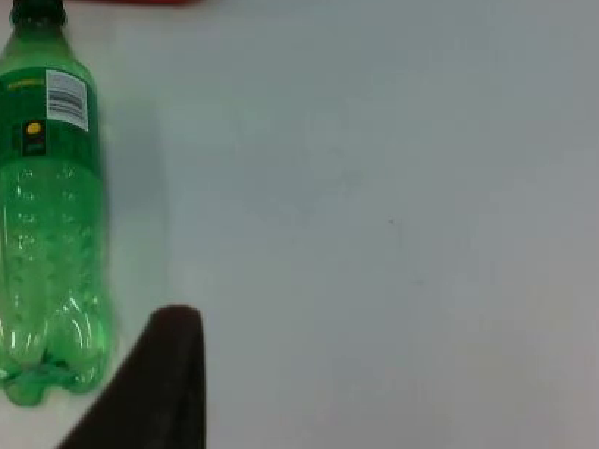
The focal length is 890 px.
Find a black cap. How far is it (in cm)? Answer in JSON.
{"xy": [35, 2], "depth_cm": 51.7}
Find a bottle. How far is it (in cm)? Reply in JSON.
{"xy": [40, 316], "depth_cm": 38.7}
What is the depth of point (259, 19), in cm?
56.6
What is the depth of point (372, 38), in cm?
55.2
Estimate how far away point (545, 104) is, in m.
0.514
